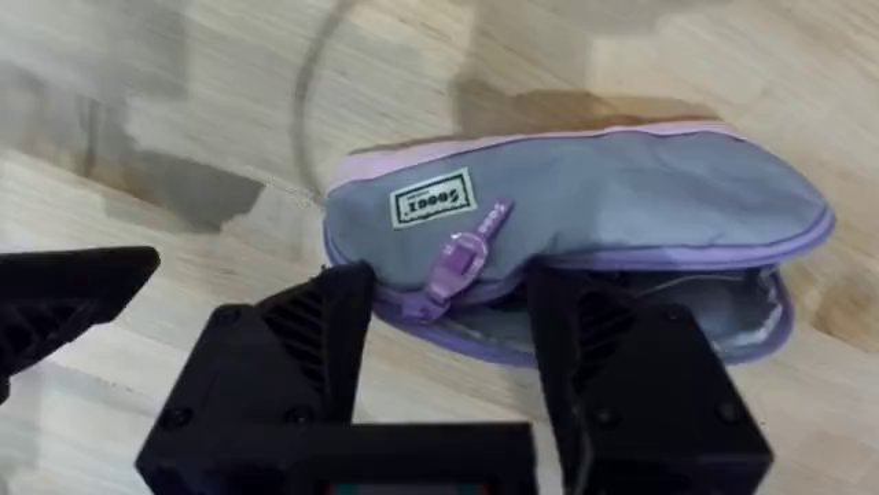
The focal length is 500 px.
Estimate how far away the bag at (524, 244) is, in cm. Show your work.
Physical span ≈ 21.1 cm
Opposite edges: (326, 247), (823, 240)
Apparent span = √((823 - 326)² + (247 - 240)²) = 497 px
Distance from the camera = focal length · physical span / apparent span = 500 · 21.1 / 497 = 21.2 cm
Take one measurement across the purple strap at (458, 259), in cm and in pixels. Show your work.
Physical span ≈ 2.0 cm
Opposite edges: (443, 247), (478, 275)
Apparent span = √((478 - 443)² + (275 - 247)²) = 45 px
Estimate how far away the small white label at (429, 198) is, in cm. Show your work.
Physical span ≈ 3.9 cm
Opposite edges: (391, 208), (471, 188)
Apparent span = √((471 - 391)² + (208 - 188)²) = 82 px
Distance from the camera = focal length · physical span / apparent span = 500 · 3.9 / 82 = 23.8 cm
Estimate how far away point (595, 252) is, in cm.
21.0
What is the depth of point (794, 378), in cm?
32.6
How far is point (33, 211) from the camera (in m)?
0.29
